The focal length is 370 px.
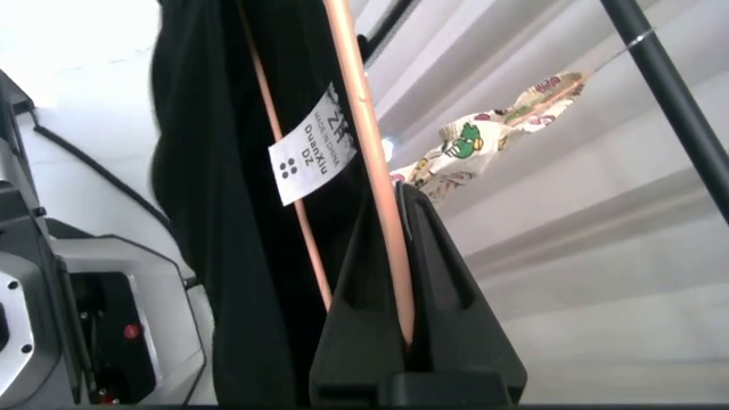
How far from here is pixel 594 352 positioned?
2.796ft

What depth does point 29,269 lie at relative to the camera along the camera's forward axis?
363mm

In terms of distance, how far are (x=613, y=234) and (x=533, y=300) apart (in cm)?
27.1

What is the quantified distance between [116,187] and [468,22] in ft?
3.837

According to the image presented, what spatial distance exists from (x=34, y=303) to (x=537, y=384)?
1070 mm

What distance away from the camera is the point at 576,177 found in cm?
85.6

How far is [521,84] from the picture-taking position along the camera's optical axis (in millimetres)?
987

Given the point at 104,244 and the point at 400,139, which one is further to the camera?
the point at 400,139

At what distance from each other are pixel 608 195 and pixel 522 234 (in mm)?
240

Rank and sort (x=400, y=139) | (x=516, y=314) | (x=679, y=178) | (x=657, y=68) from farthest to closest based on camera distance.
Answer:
(x=400, y=139) → (x=516, y=314) → (x=679, y=178) → (x=657, y=68)

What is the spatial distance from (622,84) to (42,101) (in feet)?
5.096

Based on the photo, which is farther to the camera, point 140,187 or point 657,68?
point 140,187

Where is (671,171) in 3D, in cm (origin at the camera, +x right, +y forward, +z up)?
(60.2, 70.7, 6.8)

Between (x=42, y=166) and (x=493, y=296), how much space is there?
4.466 feet

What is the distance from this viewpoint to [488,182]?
41.70 inches

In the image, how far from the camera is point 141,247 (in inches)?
33.81

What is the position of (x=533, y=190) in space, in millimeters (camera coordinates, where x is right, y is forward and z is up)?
(444, 948, 40)

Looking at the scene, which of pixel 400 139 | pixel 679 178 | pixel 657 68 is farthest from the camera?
pixel 400 139

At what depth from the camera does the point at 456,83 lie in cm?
118.5

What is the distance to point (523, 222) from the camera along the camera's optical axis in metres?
0.985

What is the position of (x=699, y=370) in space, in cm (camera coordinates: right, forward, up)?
(64.7, 69.9, -31.3)

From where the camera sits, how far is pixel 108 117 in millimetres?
1167

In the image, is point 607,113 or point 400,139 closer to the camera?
point 607,113
